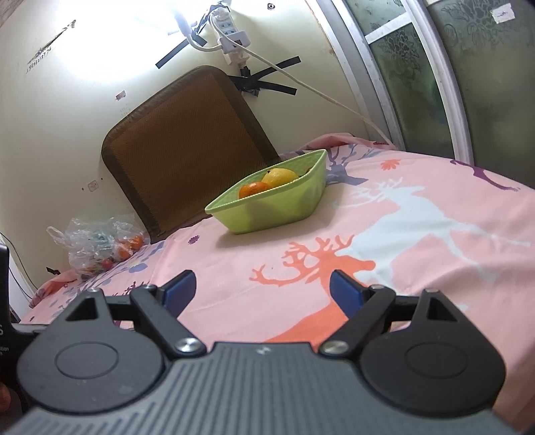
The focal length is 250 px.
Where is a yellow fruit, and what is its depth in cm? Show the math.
Location: (276, 177)
Opposite edges: (263, 182), (292, 171)
Apparent size = sqrt((292 - 263)^2 + (182 - 171)^2) = 31 px
True size ≈ 4.5 cm
Depth = focal length * true size / apparent size = 250 * 4.5 / 31 = 36.3 cm
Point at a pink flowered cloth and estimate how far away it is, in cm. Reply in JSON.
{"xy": [407, 222], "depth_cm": 20.2}
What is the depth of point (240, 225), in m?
0.350
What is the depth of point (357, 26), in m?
0.449
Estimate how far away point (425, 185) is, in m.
0.241
